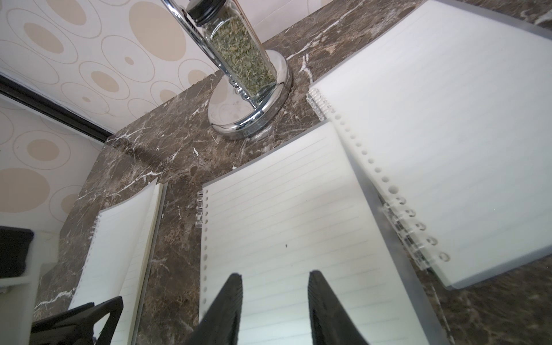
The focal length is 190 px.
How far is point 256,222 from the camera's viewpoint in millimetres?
197

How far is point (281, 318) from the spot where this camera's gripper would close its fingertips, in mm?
77

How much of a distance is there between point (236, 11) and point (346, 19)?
6.48 inches

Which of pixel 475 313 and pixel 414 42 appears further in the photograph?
pixel 414 42

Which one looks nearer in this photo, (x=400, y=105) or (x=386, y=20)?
(x=400, y=105)

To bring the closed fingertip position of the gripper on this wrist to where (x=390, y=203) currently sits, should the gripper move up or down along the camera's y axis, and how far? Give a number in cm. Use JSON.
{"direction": "up", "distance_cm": 2.8}

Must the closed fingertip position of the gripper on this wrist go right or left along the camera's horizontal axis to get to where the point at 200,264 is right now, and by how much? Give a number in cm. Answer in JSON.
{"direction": "left", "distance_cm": 8.2}

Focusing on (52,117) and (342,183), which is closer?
(342,183)

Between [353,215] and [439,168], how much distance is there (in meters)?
0.067

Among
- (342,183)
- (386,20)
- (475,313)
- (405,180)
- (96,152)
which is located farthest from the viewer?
(96,152)

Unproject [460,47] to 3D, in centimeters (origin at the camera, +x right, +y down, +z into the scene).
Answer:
(15.8, -9.8, 16.3)

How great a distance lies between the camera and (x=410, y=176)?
14.4 centimetres

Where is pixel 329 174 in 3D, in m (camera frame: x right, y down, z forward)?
(0.051, 0.003, 0.178)

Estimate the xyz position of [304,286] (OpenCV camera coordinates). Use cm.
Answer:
(2.4, 8.3, 15.0)

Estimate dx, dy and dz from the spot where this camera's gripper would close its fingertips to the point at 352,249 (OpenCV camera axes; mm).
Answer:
(58, 4, 49)

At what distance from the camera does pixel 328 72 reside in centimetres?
22.7

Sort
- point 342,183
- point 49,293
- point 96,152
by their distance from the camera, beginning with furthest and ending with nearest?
point 96,152
point 49,293
point 342,183

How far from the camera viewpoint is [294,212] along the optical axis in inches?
7.08

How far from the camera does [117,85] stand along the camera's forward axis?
1.640ft

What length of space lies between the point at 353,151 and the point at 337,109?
0.163ft

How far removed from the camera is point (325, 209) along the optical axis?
0.166 metres

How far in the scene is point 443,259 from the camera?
118 millimetres

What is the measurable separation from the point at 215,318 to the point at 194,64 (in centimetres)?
49.8

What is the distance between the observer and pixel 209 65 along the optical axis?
1.458 ft

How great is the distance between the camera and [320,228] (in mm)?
162

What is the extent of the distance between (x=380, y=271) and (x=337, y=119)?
0.130m

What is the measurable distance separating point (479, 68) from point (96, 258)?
1.767 ft
